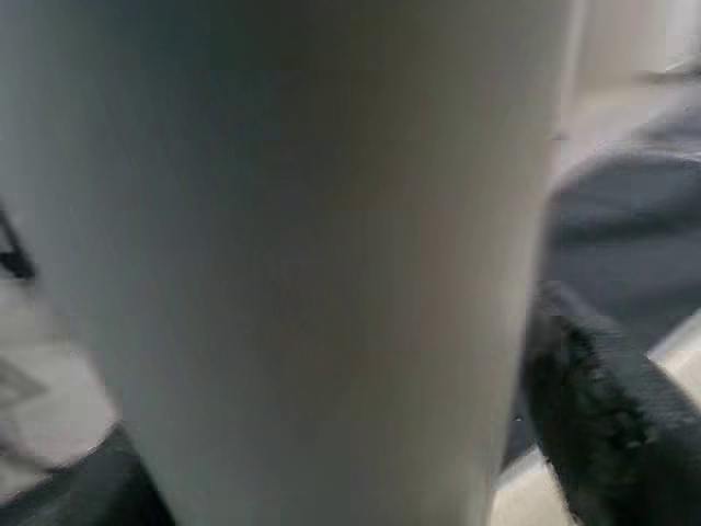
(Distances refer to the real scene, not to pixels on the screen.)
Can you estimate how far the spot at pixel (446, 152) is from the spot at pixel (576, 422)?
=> roughly 2 inches
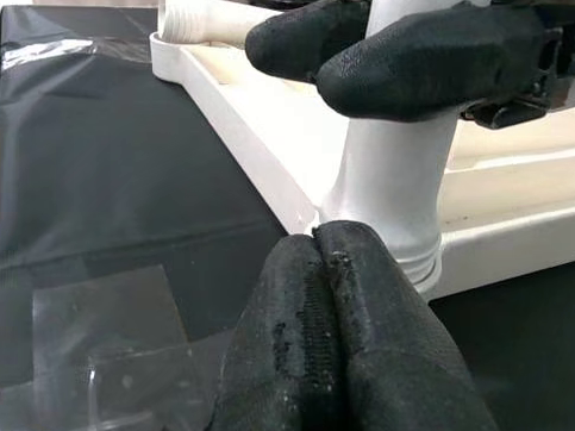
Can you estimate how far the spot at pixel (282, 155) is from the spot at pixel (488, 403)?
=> roughly 5 inches
